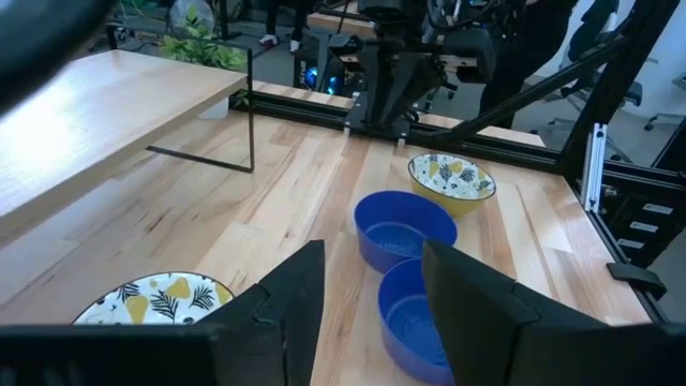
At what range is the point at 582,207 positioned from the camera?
57.1 centimetres

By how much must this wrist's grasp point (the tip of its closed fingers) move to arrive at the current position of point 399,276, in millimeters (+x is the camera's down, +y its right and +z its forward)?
(62, 44, 241)

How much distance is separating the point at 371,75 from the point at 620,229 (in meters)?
0.630

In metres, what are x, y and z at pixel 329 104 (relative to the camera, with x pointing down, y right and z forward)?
(-0.203, -0.035, 0.772)

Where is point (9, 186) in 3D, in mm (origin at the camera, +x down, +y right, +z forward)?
(-6, -217, 221)

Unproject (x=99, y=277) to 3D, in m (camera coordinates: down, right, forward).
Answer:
(0.082, -0.249, 0.347)

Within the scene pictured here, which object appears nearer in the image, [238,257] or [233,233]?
[238,257]

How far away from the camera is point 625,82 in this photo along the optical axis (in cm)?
54.8

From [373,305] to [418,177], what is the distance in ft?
0.797

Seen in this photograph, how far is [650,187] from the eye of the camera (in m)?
0.628

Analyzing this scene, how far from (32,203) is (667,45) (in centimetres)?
418.4

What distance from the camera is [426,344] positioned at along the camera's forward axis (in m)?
0.328

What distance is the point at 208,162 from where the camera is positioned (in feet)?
1.785

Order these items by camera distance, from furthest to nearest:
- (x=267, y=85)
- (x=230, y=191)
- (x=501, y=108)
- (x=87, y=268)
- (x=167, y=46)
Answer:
(x=267, y=85) > (x=501, y=108) > (x=167, y=46) > (x=230, y=191) > (x=87, y=268)

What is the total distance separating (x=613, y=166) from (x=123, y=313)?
2.647ft

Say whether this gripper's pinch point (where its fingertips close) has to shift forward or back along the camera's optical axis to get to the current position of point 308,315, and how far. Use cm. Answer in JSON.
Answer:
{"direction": "back", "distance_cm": 3.1}

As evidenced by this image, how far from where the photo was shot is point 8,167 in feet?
0.773

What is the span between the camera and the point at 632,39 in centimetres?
51.1

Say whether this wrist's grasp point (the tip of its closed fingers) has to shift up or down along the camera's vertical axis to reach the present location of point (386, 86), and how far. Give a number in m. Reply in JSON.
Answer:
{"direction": "up", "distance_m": 0.138}

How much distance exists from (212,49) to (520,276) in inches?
20.77

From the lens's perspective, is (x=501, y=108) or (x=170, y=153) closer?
(x=170, y=153)

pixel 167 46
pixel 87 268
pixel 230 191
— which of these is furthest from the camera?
pixel 167 46

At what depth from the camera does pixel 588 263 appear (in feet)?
1.497

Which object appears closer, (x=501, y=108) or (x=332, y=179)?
(x=332, y=179)

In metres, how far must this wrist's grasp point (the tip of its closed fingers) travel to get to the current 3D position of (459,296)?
0.033

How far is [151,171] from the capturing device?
50.9 cm

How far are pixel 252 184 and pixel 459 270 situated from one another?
0.459 metres
